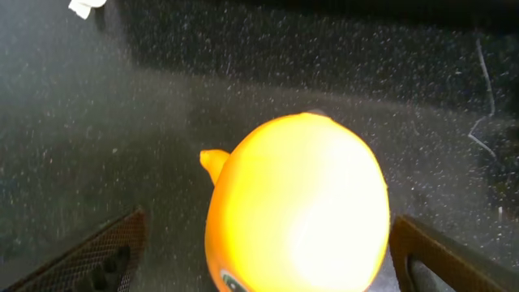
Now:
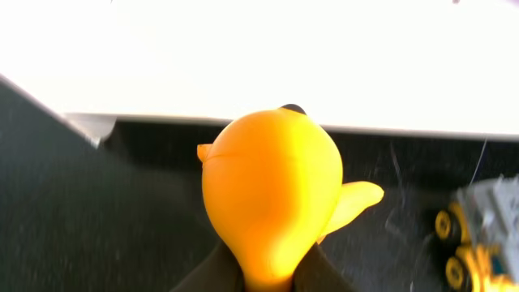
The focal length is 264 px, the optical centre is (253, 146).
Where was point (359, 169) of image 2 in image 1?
[436, 68]
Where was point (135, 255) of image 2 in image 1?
[140, 151]
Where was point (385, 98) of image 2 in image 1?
out of view
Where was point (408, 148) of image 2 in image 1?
[500, 48]
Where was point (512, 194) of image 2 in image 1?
out of view
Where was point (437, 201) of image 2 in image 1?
out of view
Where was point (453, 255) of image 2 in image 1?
out of view
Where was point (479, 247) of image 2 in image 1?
out of view
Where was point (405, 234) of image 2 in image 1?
[495, 147]
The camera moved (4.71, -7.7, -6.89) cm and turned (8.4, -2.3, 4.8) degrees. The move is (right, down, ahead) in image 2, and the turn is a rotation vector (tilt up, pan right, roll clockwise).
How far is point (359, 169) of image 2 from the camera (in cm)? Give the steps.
Match in image 1: (436, 68)
Lens distortion: small
Without the rotation = (436, 68) rotated by (-8.4, 2.3, -4.8) degrees = (439, 92)
Disparity in x = 439 - 359 = 80 px
Pixels from centre = 439 - 253 = 186 px
Depth = (focal length · move right - pixels from centre · move ahead) / disparity = (264 · 4.71 - 186 · (-6.89)) / 80 = (1243.44 - (-1281.54)) / 80 = 2524.98 / 80 = 31.6 cm
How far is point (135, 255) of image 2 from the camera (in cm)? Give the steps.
Match in image 1: (140, 151)
Lens distortion: small
Without the rotation = (140, 151) rotated by (-8.4, 2.3, -4.8) degrees = (153, 199)
Disparity in y = 199 - 255 = -56 px
Pixels from centre = 199 - 146 = 53 px
Depth = (focal length · move down - pixels from centre · move ahead) / disparity = (264 · (-7.7) - 53 · (-6.89)) / (-56) = (-2032.8 - (-365.17)) / (-56) = -1667.63 / (-56) = 29.8 cm
